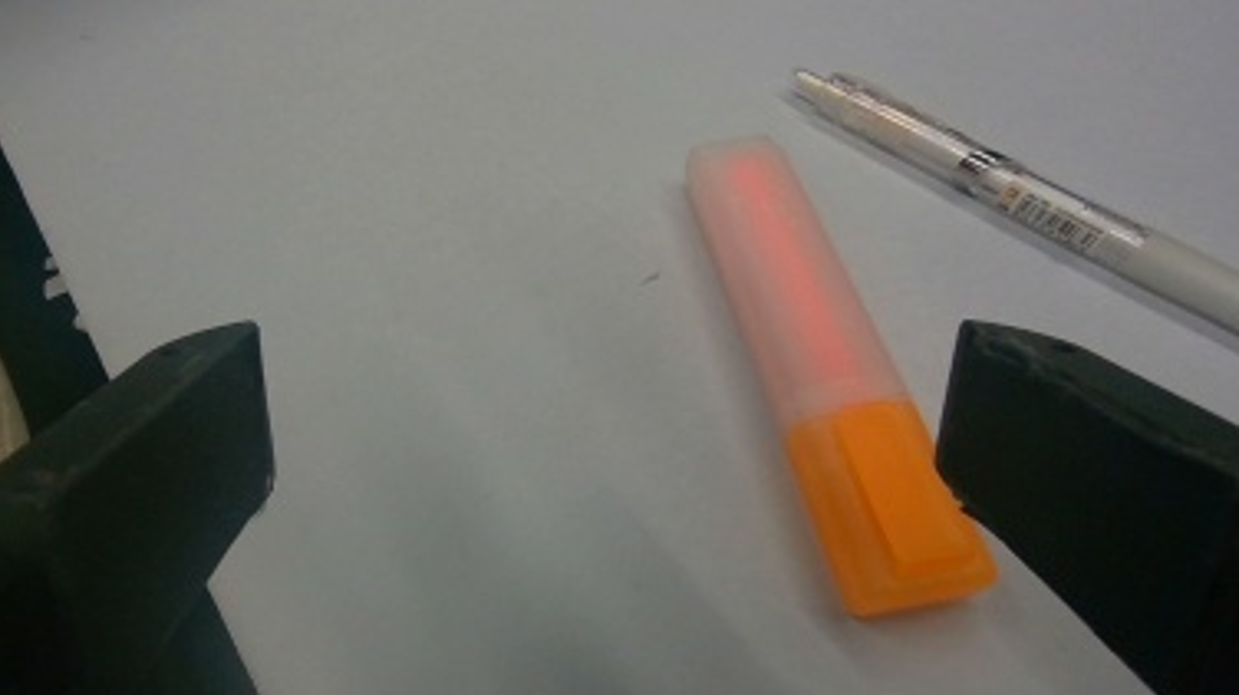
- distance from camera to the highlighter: 14.6 cm.
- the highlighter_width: 2.6 cm.
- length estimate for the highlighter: 11.6 cm.
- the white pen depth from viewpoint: 17.9 cm.
